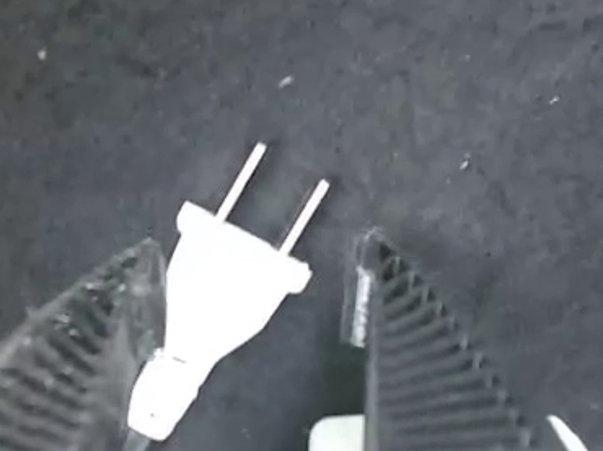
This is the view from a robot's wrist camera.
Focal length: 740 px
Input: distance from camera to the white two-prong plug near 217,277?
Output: 13.3 cm.
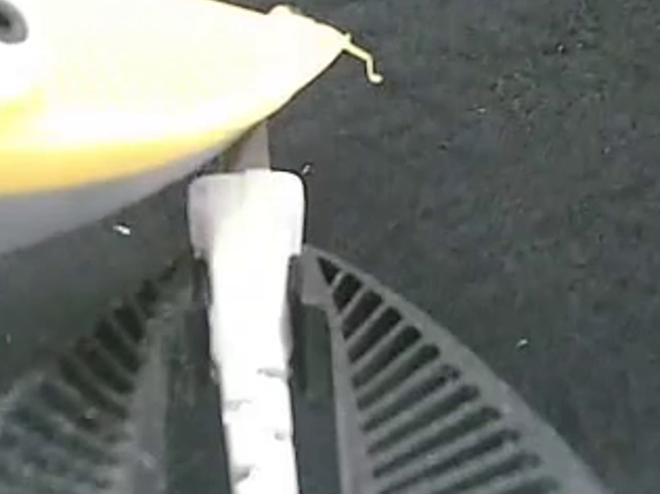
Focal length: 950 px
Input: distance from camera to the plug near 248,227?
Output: 12.1 cm.
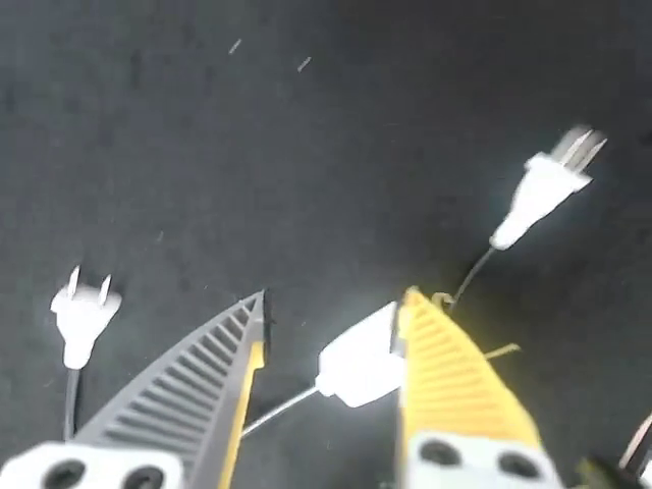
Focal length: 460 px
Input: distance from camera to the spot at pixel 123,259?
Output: 19.7 cm.
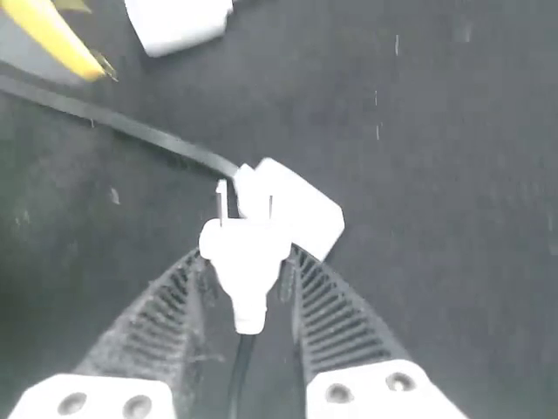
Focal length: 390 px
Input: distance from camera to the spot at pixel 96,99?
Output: 21.2 cm.
